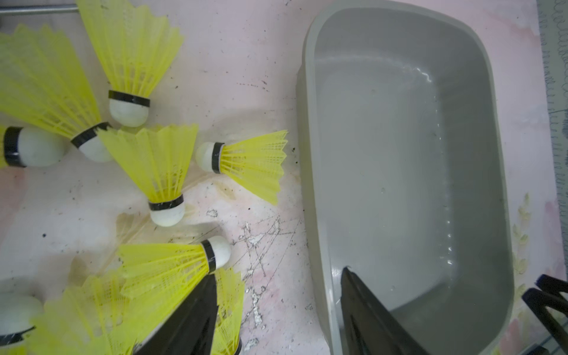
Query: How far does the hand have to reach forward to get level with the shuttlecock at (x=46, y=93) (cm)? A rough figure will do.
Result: Ignoring sideways offset, the shuttlecock at (x=46, y=93) is ahead of the fingertips along the gripper's axis by 7cm.
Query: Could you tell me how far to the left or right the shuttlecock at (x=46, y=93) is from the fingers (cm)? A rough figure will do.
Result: Lining my fingers up with the shuttlecock at (x=46, y=93) takes a sideways move of 15cm left.
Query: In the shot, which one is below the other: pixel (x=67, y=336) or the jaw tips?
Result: In the shot, pixel (x=67, y=336) is below the jaw tips.
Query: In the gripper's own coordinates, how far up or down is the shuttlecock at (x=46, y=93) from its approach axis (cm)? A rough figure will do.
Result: The gripper's vertical error to the shuttlecock at (x=46, y=93), expressed in its own frame, is 7cm up.
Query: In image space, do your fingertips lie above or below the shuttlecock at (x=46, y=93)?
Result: In the picture, the fingertips are below the shuttlecock at (x=46, y=93).
